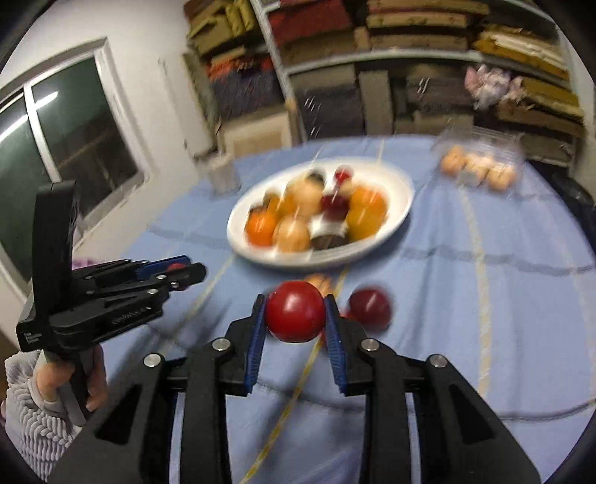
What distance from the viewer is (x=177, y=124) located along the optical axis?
124.8 cm

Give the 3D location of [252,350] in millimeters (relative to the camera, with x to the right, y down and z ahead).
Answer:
(-15, 39, 77)

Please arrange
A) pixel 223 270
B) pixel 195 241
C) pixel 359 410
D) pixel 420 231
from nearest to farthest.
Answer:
pixel 359 410
pixel 420 231
pixel 223 270
pixel 195 241

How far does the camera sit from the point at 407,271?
0.21 meters

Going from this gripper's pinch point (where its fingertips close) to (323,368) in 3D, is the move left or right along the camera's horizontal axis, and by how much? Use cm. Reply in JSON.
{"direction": "right", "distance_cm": 2.2}

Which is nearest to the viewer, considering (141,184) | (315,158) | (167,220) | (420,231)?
(420,231)

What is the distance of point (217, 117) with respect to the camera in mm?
1504

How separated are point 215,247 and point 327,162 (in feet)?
0.81

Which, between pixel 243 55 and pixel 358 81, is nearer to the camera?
pixel 358 81

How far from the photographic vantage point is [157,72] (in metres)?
0.99

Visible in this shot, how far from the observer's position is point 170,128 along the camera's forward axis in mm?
1216

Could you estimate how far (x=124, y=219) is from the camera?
1.09 meters

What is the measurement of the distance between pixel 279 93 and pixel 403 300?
1.48 meters

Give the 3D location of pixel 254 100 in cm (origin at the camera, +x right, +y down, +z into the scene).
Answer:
(-27.8, -99.8, 134.0)

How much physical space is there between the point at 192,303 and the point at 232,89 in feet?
5.37

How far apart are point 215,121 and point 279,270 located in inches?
65.96

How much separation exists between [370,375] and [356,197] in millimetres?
225

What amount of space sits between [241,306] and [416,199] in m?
0.28

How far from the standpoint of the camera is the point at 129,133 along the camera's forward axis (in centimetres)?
103.3

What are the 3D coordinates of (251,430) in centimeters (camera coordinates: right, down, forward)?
(-3.3, 14.5, 13.3)

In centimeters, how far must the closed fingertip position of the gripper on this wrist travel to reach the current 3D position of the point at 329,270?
12.0

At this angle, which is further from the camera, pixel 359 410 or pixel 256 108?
pixel 256 108

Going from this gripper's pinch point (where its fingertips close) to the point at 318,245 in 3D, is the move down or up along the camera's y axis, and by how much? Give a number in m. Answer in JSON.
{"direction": "up", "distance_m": 0.036}

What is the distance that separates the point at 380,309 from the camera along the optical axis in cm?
16.0

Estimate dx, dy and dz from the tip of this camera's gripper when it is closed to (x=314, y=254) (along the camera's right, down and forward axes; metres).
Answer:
(0.018, -0.027, 0.082)

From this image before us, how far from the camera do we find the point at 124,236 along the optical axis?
3.594 feet

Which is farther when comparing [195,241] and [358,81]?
[358,81]
